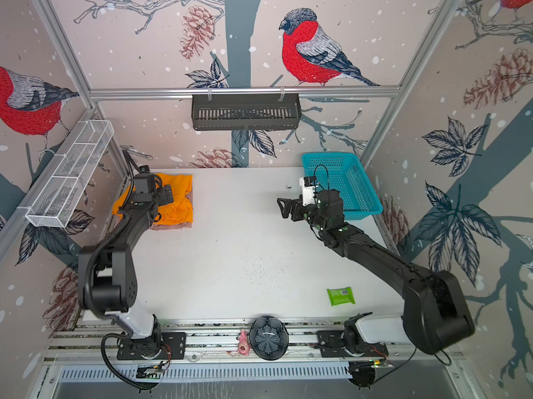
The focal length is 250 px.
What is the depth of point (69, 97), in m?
0.867
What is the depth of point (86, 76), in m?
0.903
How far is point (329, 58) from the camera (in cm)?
88.0
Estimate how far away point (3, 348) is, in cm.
59.9
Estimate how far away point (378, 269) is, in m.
0.525
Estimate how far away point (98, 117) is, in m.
0.997
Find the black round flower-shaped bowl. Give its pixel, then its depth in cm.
(269, 338), 74.8 cm
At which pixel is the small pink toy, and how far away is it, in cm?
(244, 345), 71.4 cm
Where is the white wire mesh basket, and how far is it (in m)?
(57, 203), 0.714 m
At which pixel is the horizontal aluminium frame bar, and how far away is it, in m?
(195, 91), 0.954 m
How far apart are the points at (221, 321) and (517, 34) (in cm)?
107.0
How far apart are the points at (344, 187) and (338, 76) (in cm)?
49.1
